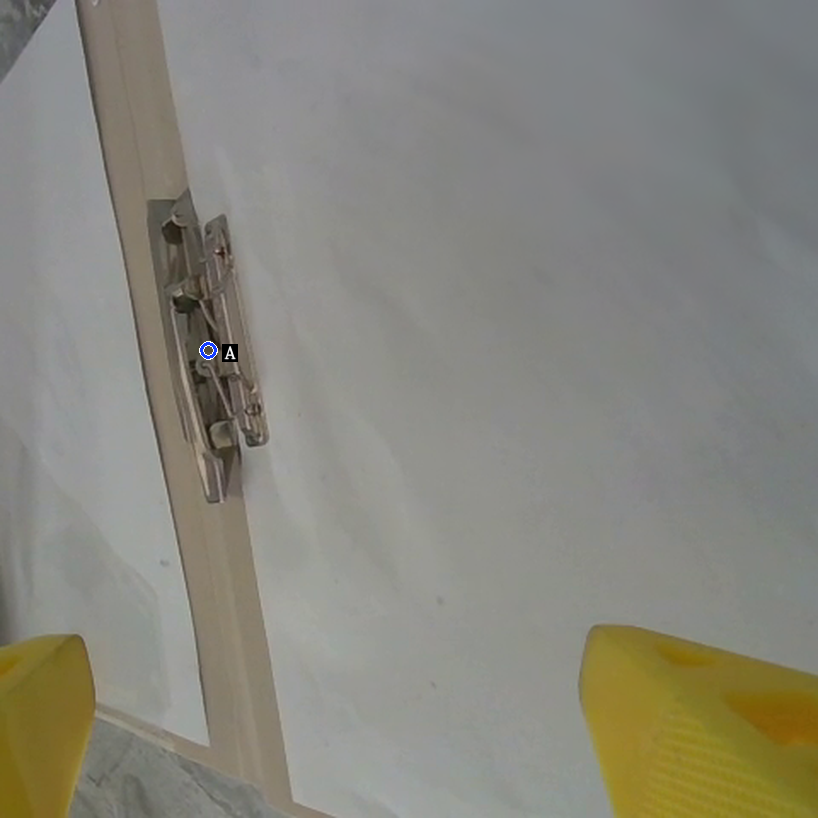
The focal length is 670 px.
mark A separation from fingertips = 14.4 cm
